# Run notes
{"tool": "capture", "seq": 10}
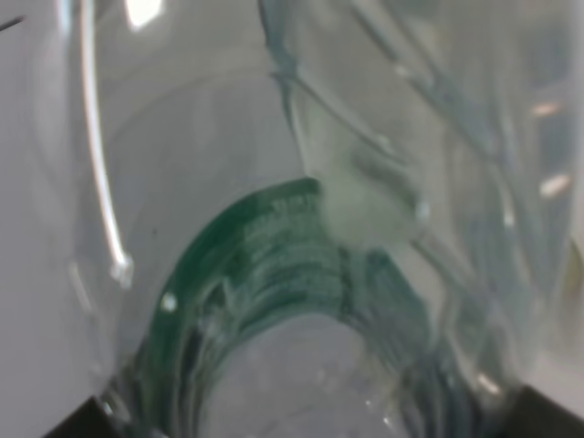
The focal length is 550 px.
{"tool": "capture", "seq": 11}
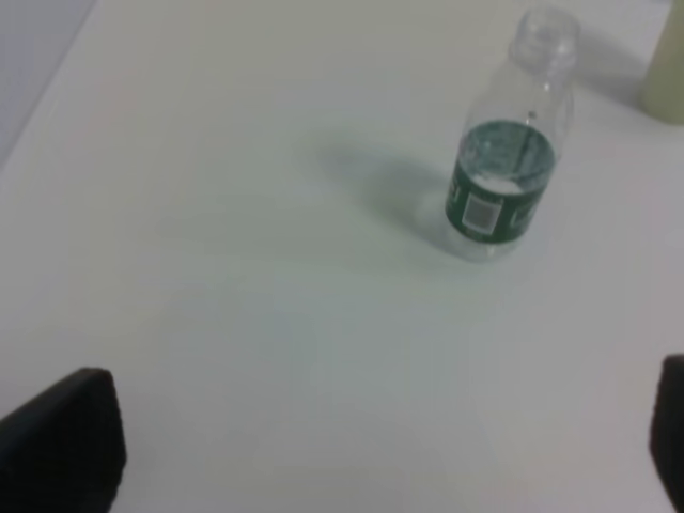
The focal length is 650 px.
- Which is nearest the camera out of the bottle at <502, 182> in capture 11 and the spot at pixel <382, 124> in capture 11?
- That would be the bottle at <502, 182> in capture 11.
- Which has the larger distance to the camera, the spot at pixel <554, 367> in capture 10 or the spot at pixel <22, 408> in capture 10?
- The spot at pixel <554, 367> in capture 10, it's more distant.
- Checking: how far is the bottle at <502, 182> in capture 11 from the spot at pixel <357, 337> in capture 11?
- Around 12.5 centimeters.
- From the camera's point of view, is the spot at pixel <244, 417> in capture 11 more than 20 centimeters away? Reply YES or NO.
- YES
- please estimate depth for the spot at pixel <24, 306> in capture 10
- Maybe 36.6 centimeters.
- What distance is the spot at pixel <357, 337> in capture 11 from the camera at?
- Around 39.4 centimeters.
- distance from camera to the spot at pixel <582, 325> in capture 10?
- Close to 37.2 centimeters.
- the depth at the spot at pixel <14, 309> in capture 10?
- The camera is 36.5 centimeters from the spot at pixel <14, 309> in capture 10.
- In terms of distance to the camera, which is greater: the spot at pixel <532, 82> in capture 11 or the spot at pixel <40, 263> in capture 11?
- Looks like the spot at pixel <40, 263> in capture 11.
